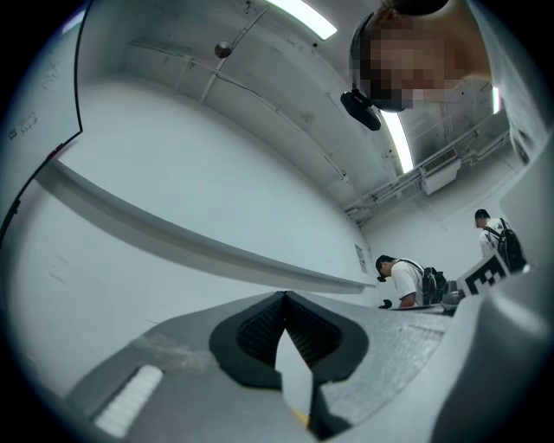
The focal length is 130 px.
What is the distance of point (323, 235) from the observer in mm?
1528

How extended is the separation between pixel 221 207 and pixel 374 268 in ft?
10.516

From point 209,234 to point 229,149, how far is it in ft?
2.980

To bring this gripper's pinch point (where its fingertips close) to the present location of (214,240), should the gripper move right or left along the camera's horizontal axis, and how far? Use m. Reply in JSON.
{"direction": "left", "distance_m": 0.374}

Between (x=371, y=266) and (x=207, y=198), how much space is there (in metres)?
3.149

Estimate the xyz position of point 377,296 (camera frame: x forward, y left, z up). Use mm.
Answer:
(2139, -2030, -1497)

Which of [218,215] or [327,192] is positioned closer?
[218,215]

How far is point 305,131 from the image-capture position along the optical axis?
168.9 cm

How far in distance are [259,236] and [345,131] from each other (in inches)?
80.03

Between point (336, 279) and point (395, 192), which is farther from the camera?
point (395, 192)

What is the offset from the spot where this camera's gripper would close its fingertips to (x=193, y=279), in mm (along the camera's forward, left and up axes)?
(522, 501, -263)

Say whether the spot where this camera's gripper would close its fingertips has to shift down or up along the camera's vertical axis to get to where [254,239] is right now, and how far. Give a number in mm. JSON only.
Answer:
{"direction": "down", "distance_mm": 45}

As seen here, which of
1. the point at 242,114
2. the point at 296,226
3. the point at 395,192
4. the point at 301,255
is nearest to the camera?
the point at 301,255

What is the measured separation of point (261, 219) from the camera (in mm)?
985

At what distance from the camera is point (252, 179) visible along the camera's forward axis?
1128 millimetres

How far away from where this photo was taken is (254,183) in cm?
112.7

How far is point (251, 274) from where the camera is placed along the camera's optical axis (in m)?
0.893

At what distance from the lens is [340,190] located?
230.8 cm

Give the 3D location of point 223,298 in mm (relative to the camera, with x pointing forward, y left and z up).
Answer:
(692, 340, -451)

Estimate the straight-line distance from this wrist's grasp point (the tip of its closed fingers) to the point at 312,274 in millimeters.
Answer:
1231

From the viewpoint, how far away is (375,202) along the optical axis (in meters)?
2.415

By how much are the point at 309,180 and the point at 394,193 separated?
1932mm

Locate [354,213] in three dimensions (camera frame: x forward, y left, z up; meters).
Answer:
(2.723, -1.684, 0.254)

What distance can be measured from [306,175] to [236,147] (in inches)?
49.87

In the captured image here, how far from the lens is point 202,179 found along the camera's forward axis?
30.75 inches

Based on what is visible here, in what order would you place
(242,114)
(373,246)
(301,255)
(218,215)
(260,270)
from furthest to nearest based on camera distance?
(373,246) > (242,114) > (301,255) > (260,270) > (218,215)

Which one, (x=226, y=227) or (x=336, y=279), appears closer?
(x=226, y=227)
